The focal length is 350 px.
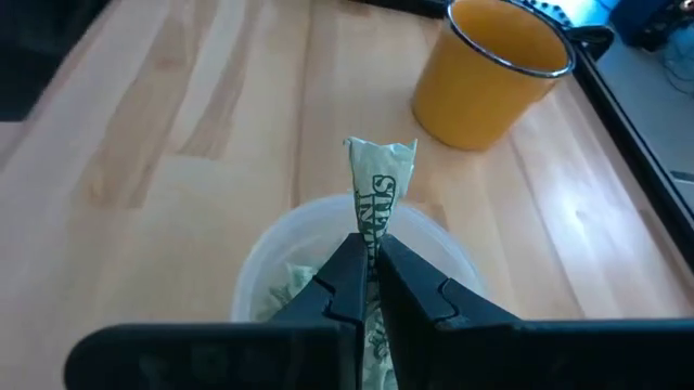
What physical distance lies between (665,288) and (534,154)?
0.15 metres

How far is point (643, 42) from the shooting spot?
267.8 cm

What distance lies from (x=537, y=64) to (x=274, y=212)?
0.828 feet

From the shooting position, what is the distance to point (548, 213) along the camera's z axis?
0.31 meters

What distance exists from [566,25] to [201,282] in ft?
1.86

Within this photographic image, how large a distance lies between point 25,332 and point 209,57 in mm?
247

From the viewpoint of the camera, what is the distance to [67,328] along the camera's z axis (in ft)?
0.60

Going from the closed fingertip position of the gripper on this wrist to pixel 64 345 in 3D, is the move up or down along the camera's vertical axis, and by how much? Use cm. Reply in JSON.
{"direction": "down", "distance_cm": 6.0}

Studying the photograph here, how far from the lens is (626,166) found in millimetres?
371

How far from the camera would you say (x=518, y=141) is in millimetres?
355

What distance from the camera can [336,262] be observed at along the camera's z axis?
84 millimetres

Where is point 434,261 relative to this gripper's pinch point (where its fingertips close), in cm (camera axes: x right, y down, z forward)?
(3.2, 1.5, 6.0)

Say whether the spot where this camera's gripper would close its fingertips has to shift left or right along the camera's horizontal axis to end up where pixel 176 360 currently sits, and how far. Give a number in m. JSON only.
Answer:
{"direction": "left", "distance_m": 0.028}

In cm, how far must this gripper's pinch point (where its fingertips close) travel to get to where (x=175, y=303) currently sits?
14.9

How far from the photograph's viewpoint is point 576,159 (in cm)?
35.9

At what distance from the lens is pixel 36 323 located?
0.18 m

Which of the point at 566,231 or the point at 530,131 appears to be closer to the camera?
the point at 566,231

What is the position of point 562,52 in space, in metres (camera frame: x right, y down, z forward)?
(0.176, -0.113, 0.283)

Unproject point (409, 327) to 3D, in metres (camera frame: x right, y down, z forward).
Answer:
(0.013, 0.028, 0.072)

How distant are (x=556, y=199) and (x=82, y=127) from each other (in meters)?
0.39

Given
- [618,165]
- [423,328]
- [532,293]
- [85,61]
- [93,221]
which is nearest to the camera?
[423,328]

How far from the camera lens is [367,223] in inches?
4.08

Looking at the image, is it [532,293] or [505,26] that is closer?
[532,293]

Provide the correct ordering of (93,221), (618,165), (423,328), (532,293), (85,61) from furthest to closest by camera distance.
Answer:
(618,165) → (85,61) → (532,293) → (93,221) → (423,328)

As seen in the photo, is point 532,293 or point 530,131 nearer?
point 532,293

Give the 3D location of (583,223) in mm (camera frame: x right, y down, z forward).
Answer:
(211, 28, 309)

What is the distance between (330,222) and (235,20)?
300 millimetres
